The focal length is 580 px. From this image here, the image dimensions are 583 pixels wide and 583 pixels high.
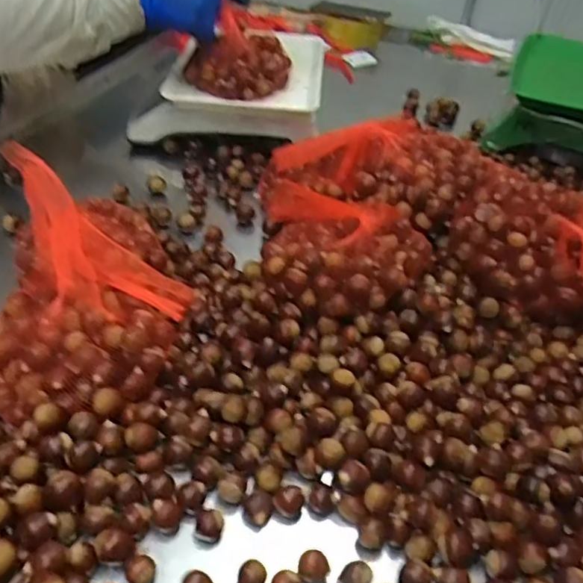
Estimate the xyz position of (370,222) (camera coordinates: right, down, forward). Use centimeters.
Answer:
(7.7, -6.8, 57.1)

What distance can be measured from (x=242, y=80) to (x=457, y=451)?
561 millimetres

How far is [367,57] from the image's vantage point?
1190mm

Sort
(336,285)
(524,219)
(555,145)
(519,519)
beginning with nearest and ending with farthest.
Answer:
1. (519,519)
2. (336,285)
3. (524,219)
4. (555,145)

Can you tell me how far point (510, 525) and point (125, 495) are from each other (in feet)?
0.924

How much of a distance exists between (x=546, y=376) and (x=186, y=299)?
1.111ft

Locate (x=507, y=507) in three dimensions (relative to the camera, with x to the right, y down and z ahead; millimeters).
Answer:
(158, 159, 421)

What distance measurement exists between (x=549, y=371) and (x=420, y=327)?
0.408ft

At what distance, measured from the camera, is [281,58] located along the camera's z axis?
2.684 ft

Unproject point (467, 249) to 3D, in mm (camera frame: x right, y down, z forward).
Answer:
(181, -43, 602)

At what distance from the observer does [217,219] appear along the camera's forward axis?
0.744 meters

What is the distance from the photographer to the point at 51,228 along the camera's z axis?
19.55 inches

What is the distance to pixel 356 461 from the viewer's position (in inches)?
16.91

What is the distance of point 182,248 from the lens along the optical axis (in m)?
0.645

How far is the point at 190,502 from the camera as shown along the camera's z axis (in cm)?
41.9

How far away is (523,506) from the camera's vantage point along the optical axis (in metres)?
0.424

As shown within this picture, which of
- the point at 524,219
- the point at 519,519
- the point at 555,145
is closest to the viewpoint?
the point at 519,519

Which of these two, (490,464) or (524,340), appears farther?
(524,340)

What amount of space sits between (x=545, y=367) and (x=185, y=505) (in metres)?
0.349

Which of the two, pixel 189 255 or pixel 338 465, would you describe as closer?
pixel 338 465

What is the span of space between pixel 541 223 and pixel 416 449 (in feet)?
0.970

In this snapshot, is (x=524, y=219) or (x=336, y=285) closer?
(x=336, y=285)

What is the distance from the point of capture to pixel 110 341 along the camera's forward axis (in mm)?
480
